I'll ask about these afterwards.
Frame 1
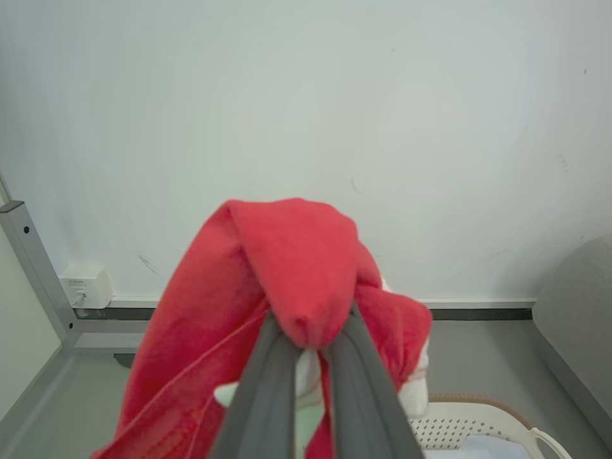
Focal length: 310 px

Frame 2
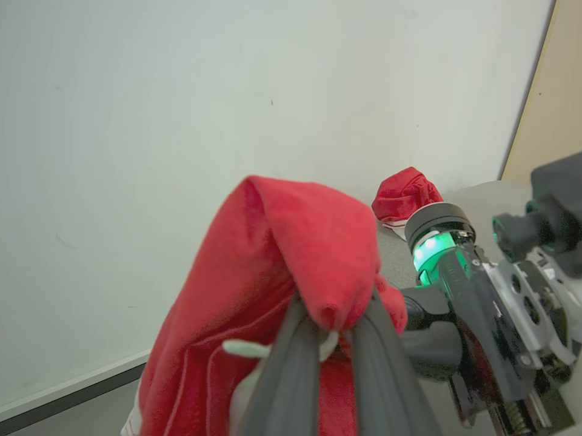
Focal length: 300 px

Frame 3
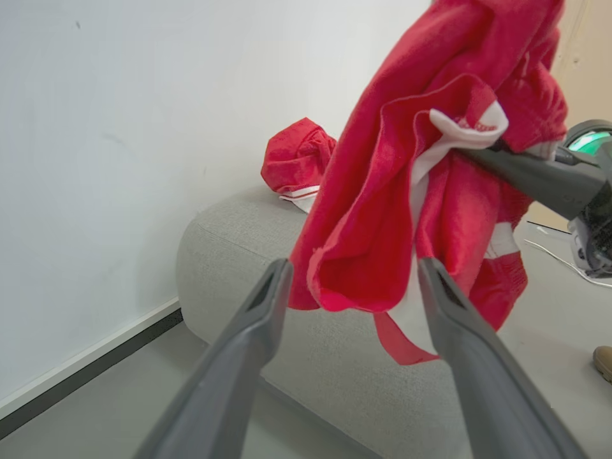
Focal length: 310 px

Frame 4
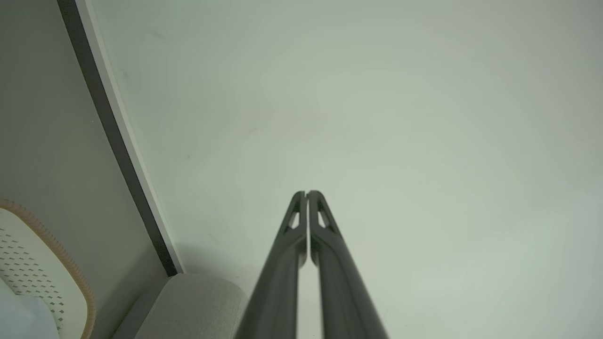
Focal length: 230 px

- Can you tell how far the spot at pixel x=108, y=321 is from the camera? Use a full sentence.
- The distance from the camera to the spot at pixel x=108, y=321 comes out to 56.9cm.
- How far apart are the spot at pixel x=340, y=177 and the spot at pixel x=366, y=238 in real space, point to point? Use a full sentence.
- Between the spot at pixel x=340, y=177 and the spot at pixel x=366, y=238, the distance is 24.4cm.
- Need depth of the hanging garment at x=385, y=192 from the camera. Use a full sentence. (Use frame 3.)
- The distance between the lens and the hanging garment at x=385, y=192 is 14.5cm.
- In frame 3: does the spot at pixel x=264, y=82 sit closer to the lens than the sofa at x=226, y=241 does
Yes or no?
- No
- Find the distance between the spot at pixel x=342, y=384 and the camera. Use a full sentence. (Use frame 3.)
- In camera coordinates, the spot at pixel x=342, y=384 has a depth of 42.5cm.
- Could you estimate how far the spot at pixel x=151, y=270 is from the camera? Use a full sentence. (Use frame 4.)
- The picture puts the spot at pixel x=151, y=270 at a depth of 74.5cm.
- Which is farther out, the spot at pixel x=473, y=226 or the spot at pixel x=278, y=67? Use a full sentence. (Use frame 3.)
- Between the spot at pixel x=473, y=226 and the spot at pixel x=278, y=67, the one lying at greater depth is the spot at pixel x=278, y=67.
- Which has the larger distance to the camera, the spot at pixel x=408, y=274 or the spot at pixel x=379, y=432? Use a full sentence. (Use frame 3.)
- Between the spot at pixel x=379, y=432 and the spot at pixel x=408, y=274, the one that lies farther from the camera is the spot at pixel x=379, y=432.
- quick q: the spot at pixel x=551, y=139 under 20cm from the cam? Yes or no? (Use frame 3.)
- Yes
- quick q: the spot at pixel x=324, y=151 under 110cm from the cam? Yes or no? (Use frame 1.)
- Yes
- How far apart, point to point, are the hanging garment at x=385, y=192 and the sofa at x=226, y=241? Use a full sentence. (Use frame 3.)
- The distance of the hanging garment at x=385, y=192 from the sofa at x=226, y=241 is about 41.5cm.
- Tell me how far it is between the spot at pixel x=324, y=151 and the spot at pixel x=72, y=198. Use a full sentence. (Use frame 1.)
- The segment joining the spot at pixel x=324, y=151 and the spot at pixel x=72, y=198 has a length of 53.8cm.
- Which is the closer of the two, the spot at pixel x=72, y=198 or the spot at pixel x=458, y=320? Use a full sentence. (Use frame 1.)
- Comparing how far the spot at pixel x=72, y=198 and the spot at pixel x=458, y=320 are from the camera, the nearer is the spot at pixel x=72, y=198.
